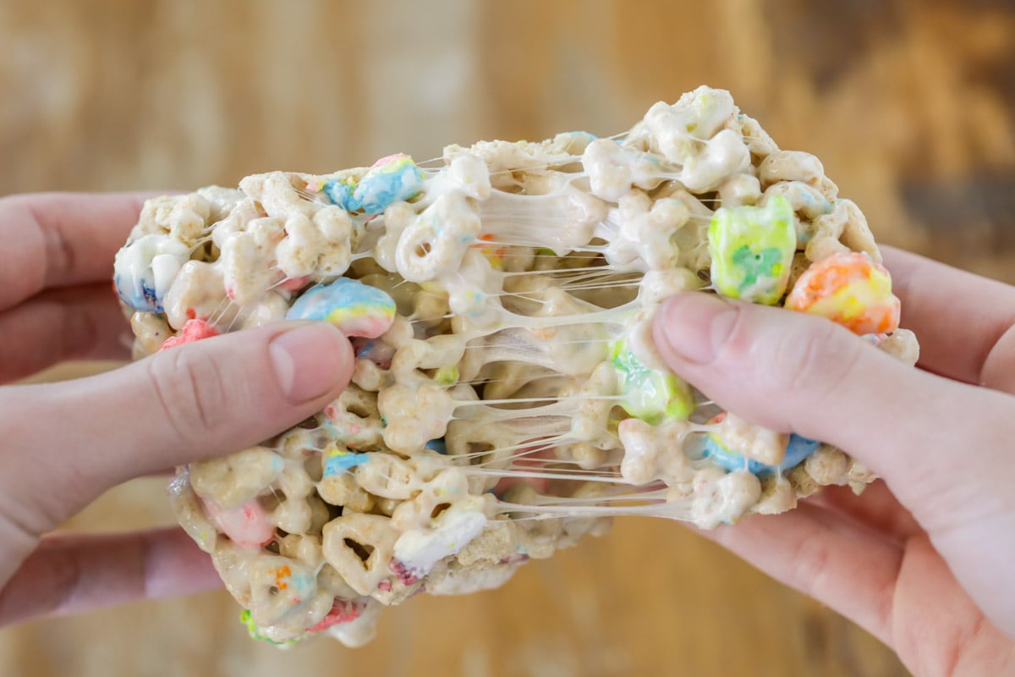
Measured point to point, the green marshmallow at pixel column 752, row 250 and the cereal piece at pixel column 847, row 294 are two centimetres apart.
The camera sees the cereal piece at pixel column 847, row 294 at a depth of twenty-seven centimetres.
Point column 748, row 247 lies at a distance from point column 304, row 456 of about ten centimetres.
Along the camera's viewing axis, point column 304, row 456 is twenty-nine centimetres out.
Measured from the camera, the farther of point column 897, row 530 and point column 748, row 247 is point column 897, row 530.
